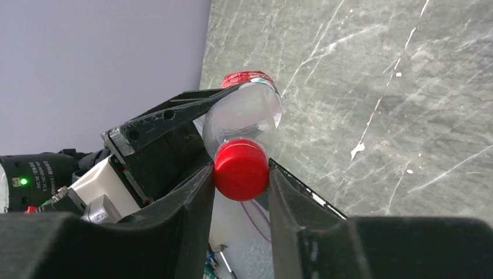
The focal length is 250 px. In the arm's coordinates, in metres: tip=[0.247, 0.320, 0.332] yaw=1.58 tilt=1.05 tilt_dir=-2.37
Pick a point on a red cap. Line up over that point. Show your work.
Red cap: pixel (242, 163)
Spot straight below the gripper: (241, 169)
Gap right in the image ≈ 0.009 m
Gap up in the image ≈ 0.008 m
Image right, in the arm's axes = (cos(yaw), sin(yaw)) = (cos(1.58), sin(1.58)) = (-0.009, 1.000)
Image up, in the arm's axes = (-sin(yaw), cos(yaw)) = (-1.000, -0.009)
Move = gap right × image right + gap up × image up = 0.009 × (-0.009, 1.000) + 0.008 × (-1.000, -0.009) = (-0.008, 0.009) m
New position = tip + move = (0.247, 0.320) + (-0.008, 0.009) = (0.239, 0.329) m
Length of the move = √((-0.008)² + 0.009²) = 0.012 m
Lined up already (within 0.02 m)? 0.012 < 0.02, so yes
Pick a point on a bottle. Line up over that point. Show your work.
Bottle: pixel (242, 119)
Spot straight below the gripper: (241, 169)
Gap right in the image ≈ -0.049 m
Gap up in the image ≈ 0.022 m
Image right, in the arm's axes = (cos(yaw), sin(yaw)) = (cos(1.58), sin(1.58)) = (-0.009, 1.000)
Image up, in the arm's axes = (-sin(yaw), cos(yaw)) = (-1.000, -0.009)
Move = gap right × image right + gap up × image up = -0.049 × (-0.009, 1.000) + 0.022 × (-1.000, -0.009) = (-0.022, -0.049) m
New position = tip + move = (0.247, 0.320) + (-0.022, -0.049) = (0.225, 0.271) m
Length of the move = √((-0.022)² + (-0.049)²) = 0.054 m
Lined up already (within 0.02 m)? 0.054 ≥ 0.02, so no
